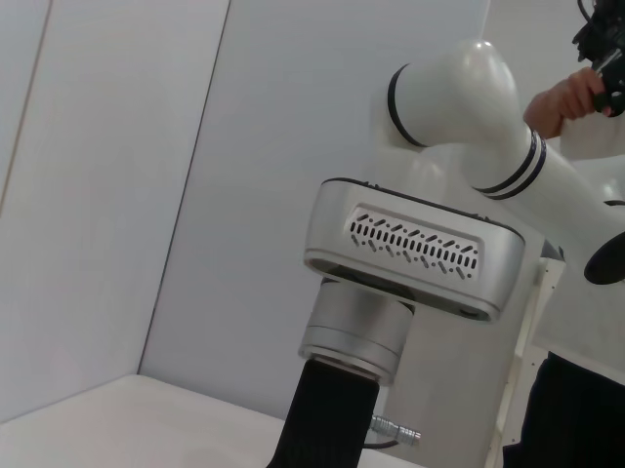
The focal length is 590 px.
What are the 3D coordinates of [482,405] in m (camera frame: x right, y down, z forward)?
(0.575, 0.548, 1.951)

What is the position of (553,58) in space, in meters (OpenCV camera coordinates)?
(0.834, -0.604, 2.030)

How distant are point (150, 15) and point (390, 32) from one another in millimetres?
386

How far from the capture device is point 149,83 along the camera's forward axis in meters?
0.810

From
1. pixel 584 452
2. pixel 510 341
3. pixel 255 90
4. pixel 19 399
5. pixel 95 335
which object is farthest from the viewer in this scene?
pixel 510 341

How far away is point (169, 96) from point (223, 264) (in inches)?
11.13

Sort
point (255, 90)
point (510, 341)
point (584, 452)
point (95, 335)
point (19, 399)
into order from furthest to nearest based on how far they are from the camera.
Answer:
point (510, 341) > point (584, 452) > point (255, 90) > point (95, 335) > point (19, 399)

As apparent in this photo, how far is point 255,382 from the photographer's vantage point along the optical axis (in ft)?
3.158

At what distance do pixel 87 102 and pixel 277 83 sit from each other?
37.4 cm

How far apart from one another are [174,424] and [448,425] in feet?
4.510

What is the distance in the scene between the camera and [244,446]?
0.788m

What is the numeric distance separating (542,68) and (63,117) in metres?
1.800

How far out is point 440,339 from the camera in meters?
1.978

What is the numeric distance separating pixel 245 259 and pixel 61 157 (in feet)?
1.243

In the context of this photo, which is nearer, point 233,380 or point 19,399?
point 19,399

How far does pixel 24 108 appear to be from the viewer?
0.591m

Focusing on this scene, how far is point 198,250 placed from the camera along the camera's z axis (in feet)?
3.249

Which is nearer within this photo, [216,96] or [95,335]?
[95,335]

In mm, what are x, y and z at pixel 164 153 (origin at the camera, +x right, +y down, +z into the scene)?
(-213, -126, 897)

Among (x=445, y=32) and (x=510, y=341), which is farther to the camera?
(x=510, y=341)

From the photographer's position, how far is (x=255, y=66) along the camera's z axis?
0.989m

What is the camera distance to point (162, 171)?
2.967 feet

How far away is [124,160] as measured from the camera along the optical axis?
793 mm
